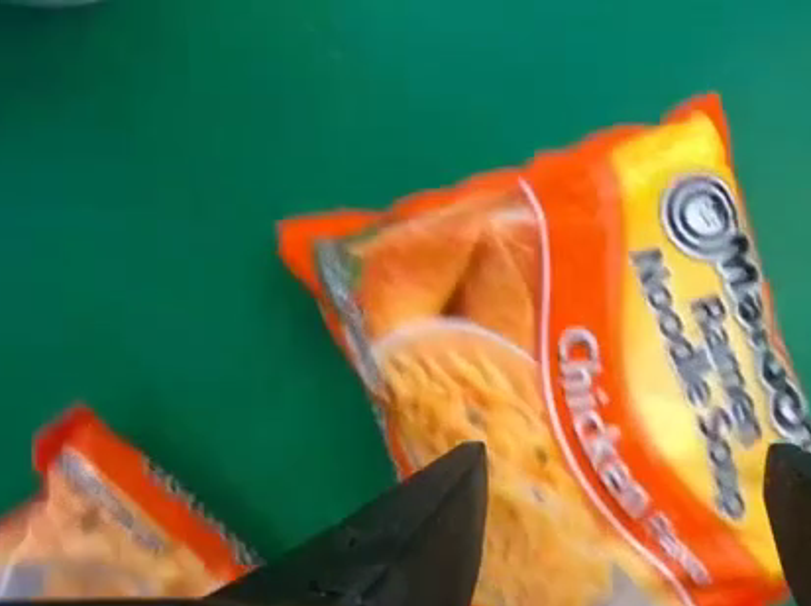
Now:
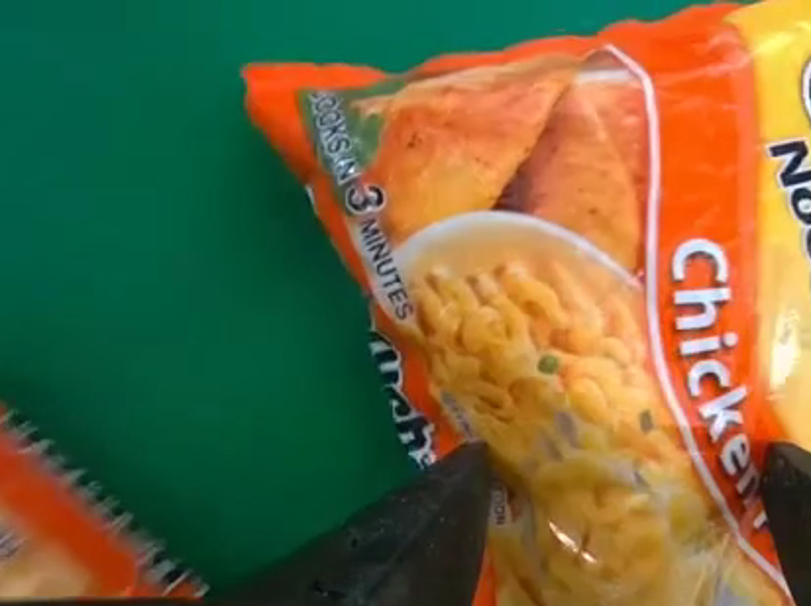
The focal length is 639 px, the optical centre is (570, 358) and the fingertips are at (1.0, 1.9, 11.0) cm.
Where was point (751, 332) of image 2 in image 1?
[619, 390]
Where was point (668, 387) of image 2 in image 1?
[559, 431]
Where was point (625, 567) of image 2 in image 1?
[536, 558]
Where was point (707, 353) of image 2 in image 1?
[587, 407]
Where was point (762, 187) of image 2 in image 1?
[625, 286]
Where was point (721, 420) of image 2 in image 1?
[599, 454]
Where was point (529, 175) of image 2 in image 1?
[459, 293]
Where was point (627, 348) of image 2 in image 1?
[529, 405]
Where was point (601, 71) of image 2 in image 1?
[511, 210]
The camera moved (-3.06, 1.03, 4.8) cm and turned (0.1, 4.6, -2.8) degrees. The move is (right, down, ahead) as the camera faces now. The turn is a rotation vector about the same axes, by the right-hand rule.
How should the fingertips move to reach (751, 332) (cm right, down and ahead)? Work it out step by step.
In image 1: (619, 390)
Lens distortion: small
With the camera's turn undone = (619, 390) rotated by (-0.1, -4.6, 2.8) degrees = (566, 392)
Disparity in x = 566 - 751 = -185 px
Pixels from centre = 566 - 570 = -4 px
Depth = (focal length * move right - pixels from centre * move ahead) / disparity = (639 * (-3.06) - (-4) * 4.8) / (-185) = (-1955.34 - (-19.2)) / (-185) = -1936.14 / (-185) = 10.5 cm
Right of the camera = (x - centre x) * depth / focal length = (751 - 570) * 10.5 / 639 = 3.0 cm
Down from the camera = (y - centre y) * depth / focal length = (332 - 358) * 10.5 / 639 = -0.4 cm
From the fingertips = (right, down, depth) - fingertips = (3.0, -0.4, 10.5) - (1.0, 1.9, 11.0) = (2.0, -2.3, -0.5) cm
Is that point where the fingertips would close? no
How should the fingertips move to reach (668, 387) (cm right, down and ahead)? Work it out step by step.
In image 1: (559, 431)
Lens distortion: small
With the camera's turn undone = (559, 431) rotated by (-0.1, -4.6, 2.8) degrees = (504, 431)
Disparity in x = 504 - 668 = -164 px
Pixels from centre = 504 - 570 = -66 px
Depth = (focal length * move right - pixels from centre * move ahead) / disparity = (639 * (-3.06) - (-66) * 4.8) / (-164) = (-1955.34 - (-316.8)) / (-164) = -1638.54 / (-164) = 10.0 cm
Right of the camera = (x - centre x) * depth / focal length = (668 - 570) * 10.0 / 639 = 1.5 cm
Down from the camera = (y - centre y) * depth / focal length = (387 - 358) * 10.0 / 639 = 0.5 cm
From the fingertips = (right, down, depth) - fingertips = (1.5, 0.5, 10.0) - (1.0, 1.9, 11.0) = (0.5, -1.4, -1.0) cm
Is that point where the fingertips would close? maybe
